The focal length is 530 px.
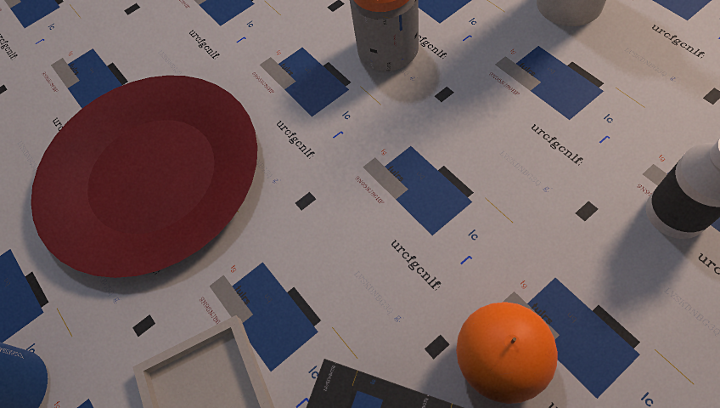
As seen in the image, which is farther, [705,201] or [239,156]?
[239,156]

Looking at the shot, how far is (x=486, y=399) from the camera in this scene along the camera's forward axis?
0.440 meters

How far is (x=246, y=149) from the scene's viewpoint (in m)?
0.560

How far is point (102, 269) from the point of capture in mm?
512

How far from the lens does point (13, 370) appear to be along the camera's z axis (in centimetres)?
44.3

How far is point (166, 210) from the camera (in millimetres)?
551

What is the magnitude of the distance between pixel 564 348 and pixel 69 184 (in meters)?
0.528

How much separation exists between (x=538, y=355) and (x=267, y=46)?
18.50 inches

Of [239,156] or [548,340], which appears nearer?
[548,340]

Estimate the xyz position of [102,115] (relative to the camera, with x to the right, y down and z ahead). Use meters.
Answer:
(-0.298, -0.102, 0.606)

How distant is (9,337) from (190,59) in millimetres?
362

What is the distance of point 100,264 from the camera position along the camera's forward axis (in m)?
0.517

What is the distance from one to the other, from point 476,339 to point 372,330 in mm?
110

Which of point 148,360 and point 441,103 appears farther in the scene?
point 441,103

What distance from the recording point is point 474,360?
0.397 m

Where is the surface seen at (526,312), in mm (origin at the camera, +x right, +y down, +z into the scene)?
(130, 84, 408)

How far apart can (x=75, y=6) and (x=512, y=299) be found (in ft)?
2.232

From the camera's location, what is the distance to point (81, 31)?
69.3 cm

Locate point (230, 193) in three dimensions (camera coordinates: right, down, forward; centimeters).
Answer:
(-13.3, -1.1, 54.0)

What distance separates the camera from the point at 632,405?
426 mm

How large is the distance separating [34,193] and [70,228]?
6.1 centimetres

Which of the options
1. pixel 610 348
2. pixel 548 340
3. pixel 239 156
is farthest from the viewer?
pixel 239 156

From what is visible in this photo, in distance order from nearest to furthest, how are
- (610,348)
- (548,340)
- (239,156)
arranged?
(548,340)
(610,348)
(239,156)
